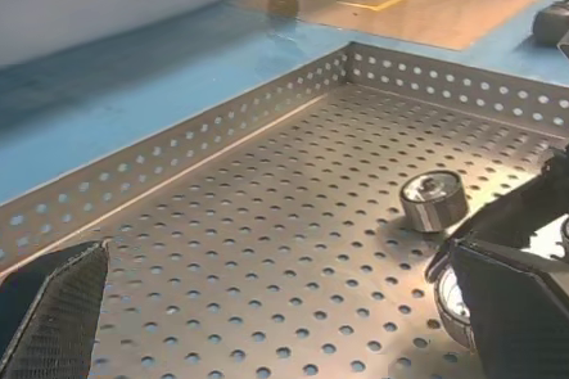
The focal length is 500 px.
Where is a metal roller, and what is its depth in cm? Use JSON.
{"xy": [433, 197], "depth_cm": 28.0}
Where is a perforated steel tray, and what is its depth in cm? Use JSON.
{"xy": [276, 346], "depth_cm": 23.2}
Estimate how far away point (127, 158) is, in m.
0.327
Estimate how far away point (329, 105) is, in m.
0.442
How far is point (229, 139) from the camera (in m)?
0.390
